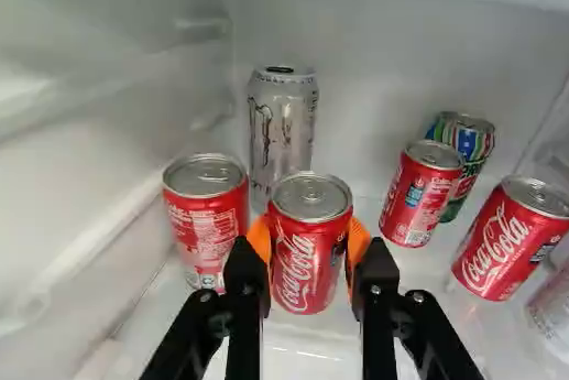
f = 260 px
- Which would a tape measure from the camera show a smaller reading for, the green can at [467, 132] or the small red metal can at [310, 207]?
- the small red metal can
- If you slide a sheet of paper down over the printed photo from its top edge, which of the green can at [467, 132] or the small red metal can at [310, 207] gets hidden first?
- the green can
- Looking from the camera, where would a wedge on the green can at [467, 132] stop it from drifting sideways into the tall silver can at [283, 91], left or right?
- left
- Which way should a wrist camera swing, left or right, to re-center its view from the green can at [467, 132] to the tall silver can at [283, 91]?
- left
